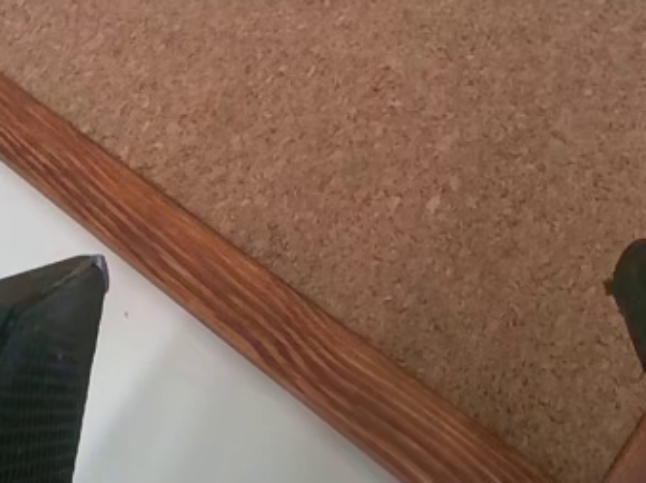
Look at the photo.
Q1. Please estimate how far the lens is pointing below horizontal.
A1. 65°

